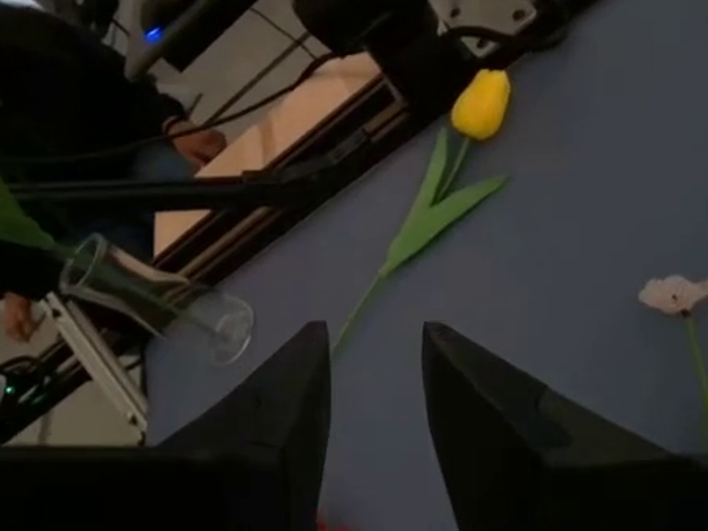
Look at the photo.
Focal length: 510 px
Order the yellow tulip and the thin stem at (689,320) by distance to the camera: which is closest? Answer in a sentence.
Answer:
Between the thin stem at (689,320) and the yellow tulip, the nearer to the camera turns out to be the thin stem.
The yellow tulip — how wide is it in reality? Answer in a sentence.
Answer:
The yellow tulip is approximately 3 centimetres in width.
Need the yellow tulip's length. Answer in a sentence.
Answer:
The physical length of the yellow tulip comes to roughly 5 centimetres.
